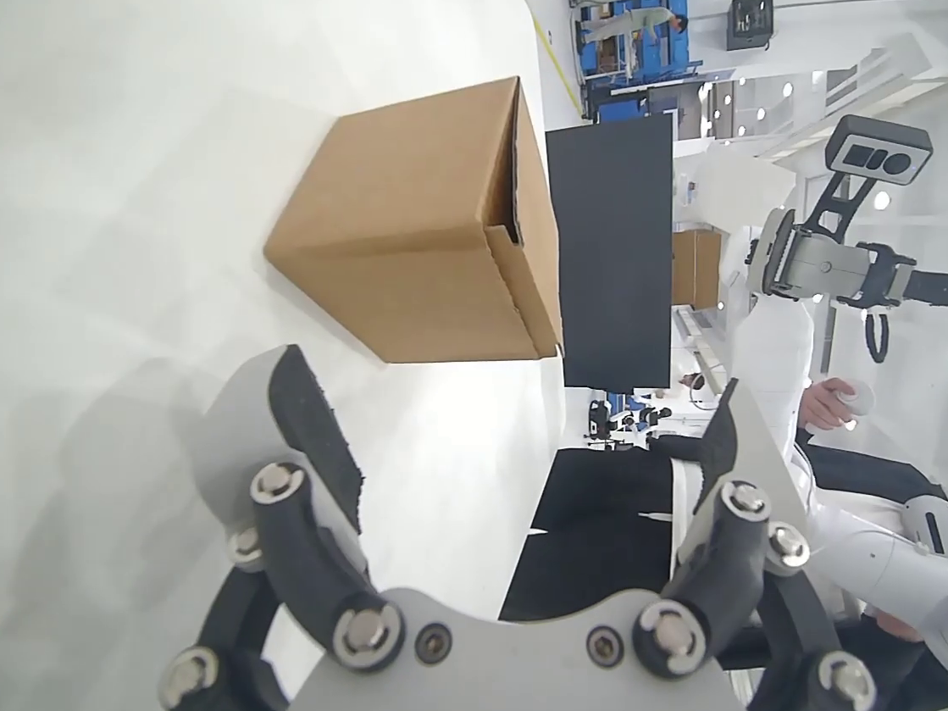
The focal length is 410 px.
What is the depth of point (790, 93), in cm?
584.8
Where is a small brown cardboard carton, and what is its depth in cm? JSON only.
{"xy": [418, 227], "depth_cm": 12.0}
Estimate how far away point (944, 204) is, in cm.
476.9
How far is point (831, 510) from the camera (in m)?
0.487
